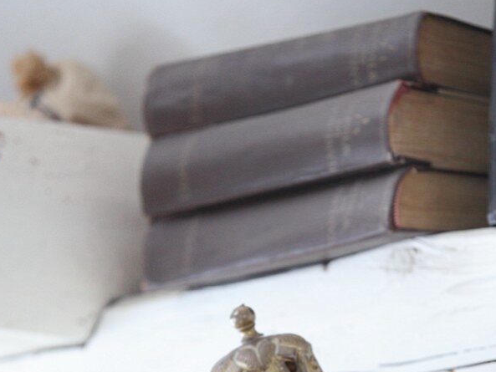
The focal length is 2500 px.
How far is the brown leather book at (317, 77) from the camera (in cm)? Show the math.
Edges: (143, 96), (491, 51)
Actual span: about 23.0 cm
Apparent span = sqrt((491 - 143)^2 + (96 - 51)^2) = 351 px
Distance = focal length * actual span / apparent span = 2500 * 23.0 / 351 = 163.8 cm
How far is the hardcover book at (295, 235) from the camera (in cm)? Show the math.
Edges: (144, 263), (487, 188)
Actual span: about 23.0 cm
Apparent span = sqrt((487 - 144)^2 + (263 - 188)^2) = 351 px
Distance = focal length * actual span / apparent span = 2500 * 23.0 / 351 = 163.8 cm
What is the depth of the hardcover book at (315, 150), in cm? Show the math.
Edges: (143, 168), (488, 122)
Actual span: about 22.6 cm
Apparent span = sqrt((488 - 143)^2 + (168 - 122)^2) = 348 px
Distance = focal length * actual span / apparent span = 2500 * 22.6 / 348 = 162.4 cm
